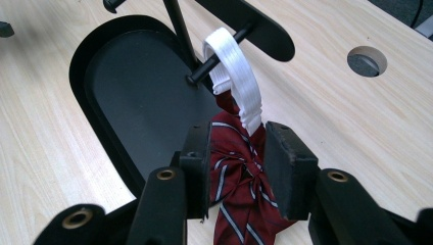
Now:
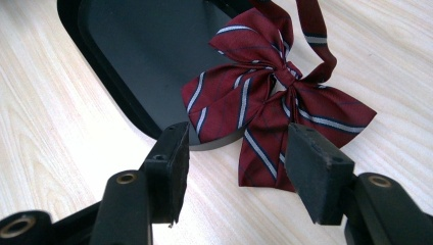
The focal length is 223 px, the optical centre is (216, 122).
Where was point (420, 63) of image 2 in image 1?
[355, 154]
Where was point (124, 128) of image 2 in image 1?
[120, 187]
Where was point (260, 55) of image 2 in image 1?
[236, 149]
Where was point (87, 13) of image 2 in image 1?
[93, 77]
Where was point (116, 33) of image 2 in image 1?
[118, 99]
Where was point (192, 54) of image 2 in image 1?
[182, 127]
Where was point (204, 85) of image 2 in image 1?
hidden
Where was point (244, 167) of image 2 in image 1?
[219, 234]
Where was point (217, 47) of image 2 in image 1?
hidden
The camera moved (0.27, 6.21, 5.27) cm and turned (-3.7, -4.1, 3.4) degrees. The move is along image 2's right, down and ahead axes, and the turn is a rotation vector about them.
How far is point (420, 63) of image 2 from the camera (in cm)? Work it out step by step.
In image 1: (355, 154)
Lens distortion: small
Corrected for the turn = (355, 154) rotated by (3.7, 4.1, -3.4) degrees = (379, 132)
Shift in y = 132 - 63 = 69 px
Pixels from centre = 132 - 122 = 10 px
Depth = (focal length * move down - pixels from centre * move ahead) / shift = (223 * 6.21 - 10 * 5.27) / 69 = (1384.83 - 52.7) / 69 = 1332.13 / 69 = 19.3 cm
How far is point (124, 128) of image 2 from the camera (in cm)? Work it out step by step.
In image 1: (120, 187)
Lens distortion: small
Corrected for the turn = (120, 187) rotated by (3.7, 4.1, -3.4) degrees = (143, 175)
Shift in y = 175 - 128 = 47 px
Pixels from centre = 175 - 122 = 53 px
Depth = (focal length * move down - pixels from centre * move ahead) / shift = (223 * 6.21 - 53 * 5.27) / 47 = (1384.83 - 279.31) / 47 = 1105.52 / 47 = 23.5 cm
